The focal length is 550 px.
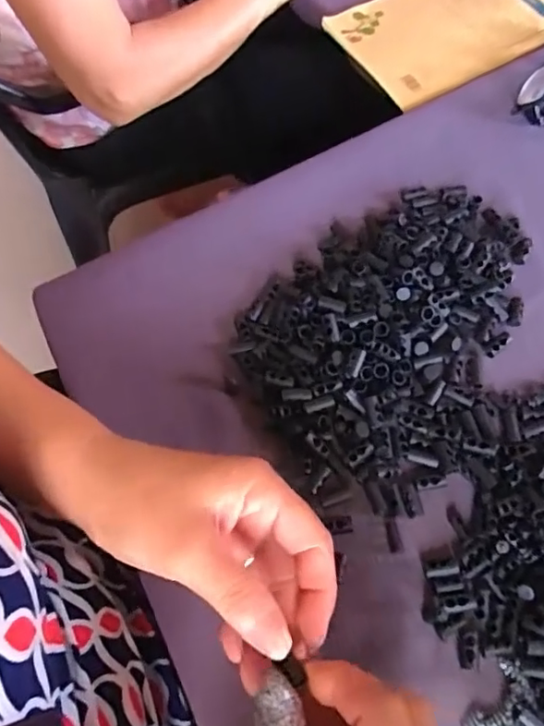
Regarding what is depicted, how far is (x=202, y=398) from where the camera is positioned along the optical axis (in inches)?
14.04

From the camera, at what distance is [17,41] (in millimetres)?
562

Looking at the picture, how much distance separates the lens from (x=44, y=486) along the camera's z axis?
0.867 ft

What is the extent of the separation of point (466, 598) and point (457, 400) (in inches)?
4.37

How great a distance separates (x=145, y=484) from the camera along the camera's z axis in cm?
24.1

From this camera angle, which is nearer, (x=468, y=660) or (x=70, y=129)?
(x=468, y=660)

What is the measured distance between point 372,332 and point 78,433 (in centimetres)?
18.2

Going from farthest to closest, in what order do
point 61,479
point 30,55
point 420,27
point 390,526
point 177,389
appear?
1. point 30,55
2. point 420,27
3. point 177,389
4. point 390,526
5. point 61,479

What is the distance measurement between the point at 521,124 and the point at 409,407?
10.48 inches

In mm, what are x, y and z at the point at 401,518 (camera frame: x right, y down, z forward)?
(74, 88, 317)

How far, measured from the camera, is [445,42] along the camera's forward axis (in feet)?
1.588

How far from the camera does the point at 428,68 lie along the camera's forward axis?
0.475m

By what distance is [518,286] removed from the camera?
369 mm

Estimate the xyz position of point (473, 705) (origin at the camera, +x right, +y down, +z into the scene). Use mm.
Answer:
(100, 168, 280)

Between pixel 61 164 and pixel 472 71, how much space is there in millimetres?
522

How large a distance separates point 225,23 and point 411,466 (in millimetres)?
447

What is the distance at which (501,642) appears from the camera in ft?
0.945

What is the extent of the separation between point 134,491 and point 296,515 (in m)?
0.074

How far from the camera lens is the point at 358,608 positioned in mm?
298

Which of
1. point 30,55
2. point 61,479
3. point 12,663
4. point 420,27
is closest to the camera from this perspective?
point 12,663

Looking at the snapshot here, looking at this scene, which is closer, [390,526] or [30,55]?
[390,526]

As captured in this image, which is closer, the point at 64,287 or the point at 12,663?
the point at 12,663

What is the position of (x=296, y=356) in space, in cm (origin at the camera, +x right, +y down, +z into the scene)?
(1.5, -0.4, 34.6)
